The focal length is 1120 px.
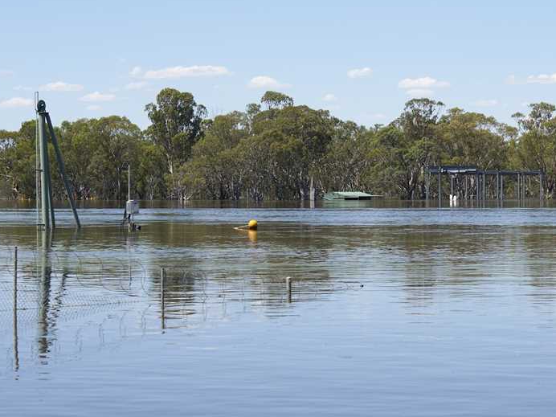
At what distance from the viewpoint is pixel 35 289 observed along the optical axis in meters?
35.1

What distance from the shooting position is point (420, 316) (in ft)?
90.3

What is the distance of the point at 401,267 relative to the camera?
45.1 m

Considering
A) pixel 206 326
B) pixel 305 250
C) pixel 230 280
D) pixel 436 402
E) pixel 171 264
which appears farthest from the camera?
pixel 305 250

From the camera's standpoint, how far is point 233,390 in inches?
708

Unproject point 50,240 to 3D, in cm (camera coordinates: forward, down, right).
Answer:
(6726, 193, -1368)

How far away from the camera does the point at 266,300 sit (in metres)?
31.4

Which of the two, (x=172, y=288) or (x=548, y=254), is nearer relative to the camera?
(x=172, y=288)

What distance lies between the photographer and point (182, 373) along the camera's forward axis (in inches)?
769

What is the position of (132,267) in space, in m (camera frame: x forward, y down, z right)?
(45.54, 2.39, -5.93)

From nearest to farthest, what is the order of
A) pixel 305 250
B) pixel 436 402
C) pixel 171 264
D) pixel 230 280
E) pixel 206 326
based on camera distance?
pixel 436 402 < pixel 206 326 < pixel 230 280 < pixel 171 264 < pixel 305 250

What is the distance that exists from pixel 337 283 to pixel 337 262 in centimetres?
1092

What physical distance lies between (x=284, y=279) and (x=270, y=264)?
26.3 ft

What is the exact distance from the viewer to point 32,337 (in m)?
24.0

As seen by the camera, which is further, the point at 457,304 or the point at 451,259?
the point at 451,259

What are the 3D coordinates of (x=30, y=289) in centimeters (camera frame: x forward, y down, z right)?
(3514, 255, -775)

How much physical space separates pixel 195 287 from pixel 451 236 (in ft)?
126

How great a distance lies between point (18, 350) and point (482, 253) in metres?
35.2

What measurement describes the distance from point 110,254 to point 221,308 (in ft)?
83.6

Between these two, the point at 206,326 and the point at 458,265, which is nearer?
the point at 206,326

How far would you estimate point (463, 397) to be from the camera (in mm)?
17392

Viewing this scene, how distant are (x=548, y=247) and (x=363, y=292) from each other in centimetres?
2753

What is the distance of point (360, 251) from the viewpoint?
56.7 m
